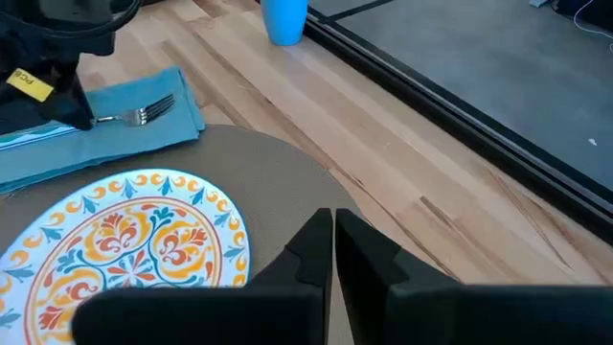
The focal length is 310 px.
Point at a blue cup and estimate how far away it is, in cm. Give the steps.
Position in the image: (283, 37)
Edges: (264, 23), (304, 23)
Span in the image = 304 - 264 = 40 px
True span ~ 6.0 cm
Distance = focal length * true span / span in the image = 310 * 6.0 / 40 = 46.5 cm
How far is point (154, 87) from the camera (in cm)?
40.1
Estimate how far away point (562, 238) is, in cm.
30.0
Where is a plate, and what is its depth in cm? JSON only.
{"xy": [146, 230], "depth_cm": 28.1}
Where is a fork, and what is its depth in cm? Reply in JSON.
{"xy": [137, 118], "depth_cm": 36.9}
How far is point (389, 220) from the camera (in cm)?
30.6
